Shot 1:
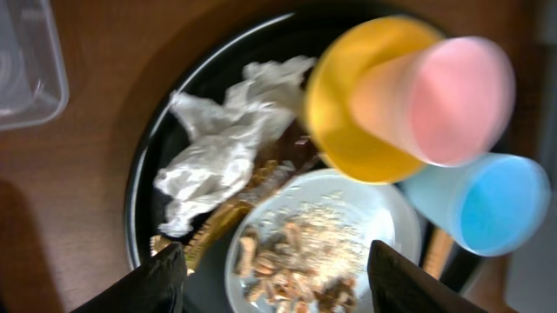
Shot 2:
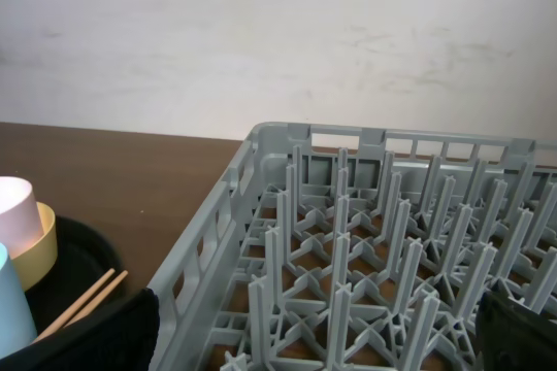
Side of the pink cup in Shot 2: left.
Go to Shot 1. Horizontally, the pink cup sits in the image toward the right.
